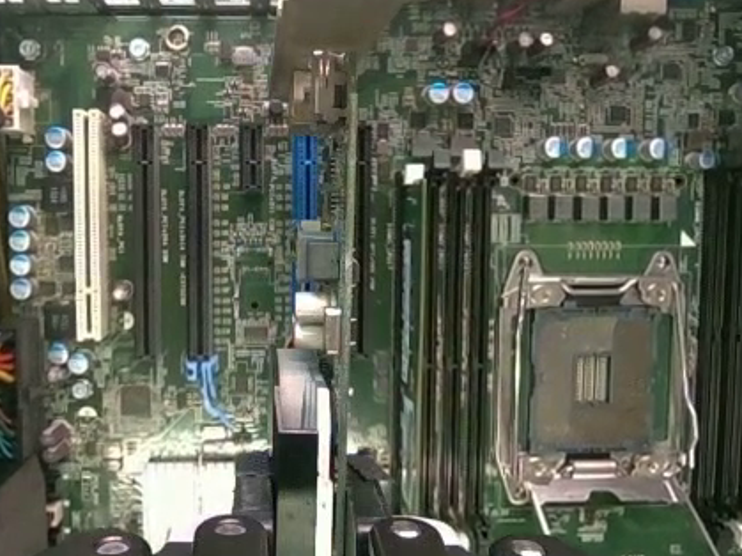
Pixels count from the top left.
With one ping from a sonar on the camera, would it pick up the echo off the CPU socket located at (587, 385) before the one off the gpu located at (301, 464)? -> no
Is the motherboard located at (241, 291) closer to the image's right edge than to its left edge? -> no
In the camera image, which one lacks the other on its right side: the CPU socket located at (587, 385) or the gpu located at (301, 464)? -> the CPU socket
If a caption for this image read 'the CPU socket located at (587, 385) is on the right, the gpu located at (301, 464) is on the left', would the caption contain an error? -> no
Would cropping away the right half of the photo leave the part of the motherboard located at (241, 291) in it? -> yes
